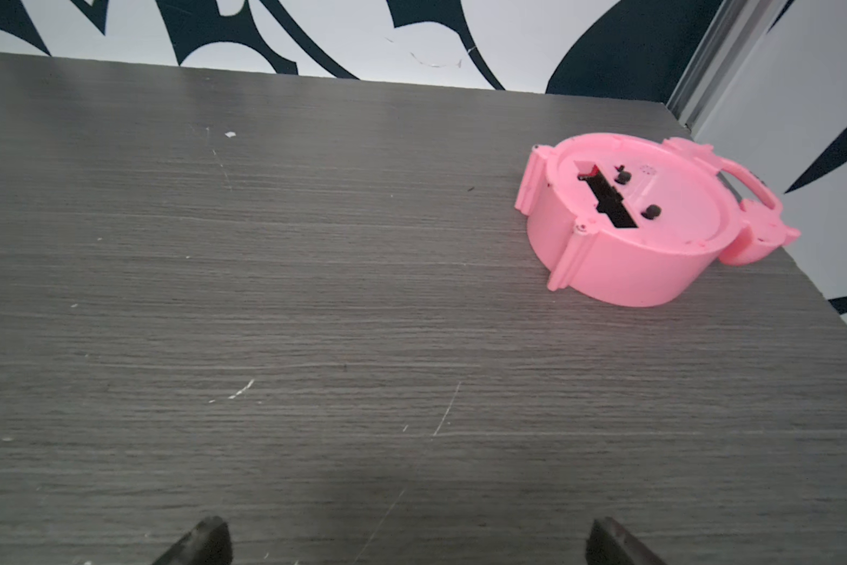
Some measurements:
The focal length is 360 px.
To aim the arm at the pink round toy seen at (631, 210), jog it 104 millimeters right and 52 millimeters up.
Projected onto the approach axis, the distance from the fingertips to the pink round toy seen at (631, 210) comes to 140 millimeters.
